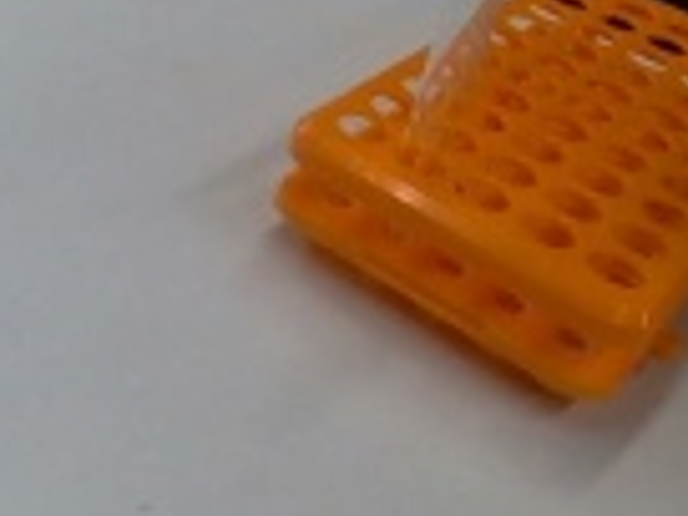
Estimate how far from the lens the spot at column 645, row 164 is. Its depth is about 40.5 centimetres.
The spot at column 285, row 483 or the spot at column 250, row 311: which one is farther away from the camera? the spot at column 250, row 311
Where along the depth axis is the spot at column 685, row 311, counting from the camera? The depth is 43.0 centimetres.
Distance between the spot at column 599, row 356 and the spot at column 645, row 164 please They're about 8.5 centimetres apart.
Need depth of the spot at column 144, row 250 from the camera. Depth: 36.3 centimetres.
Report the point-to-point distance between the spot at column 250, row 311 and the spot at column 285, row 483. Close to 7.1 centimetres.
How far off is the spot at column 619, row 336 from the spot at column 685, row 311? approx 10.9 centimetres
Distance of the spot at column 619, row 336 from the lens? Depth: 33.1 centimetres.
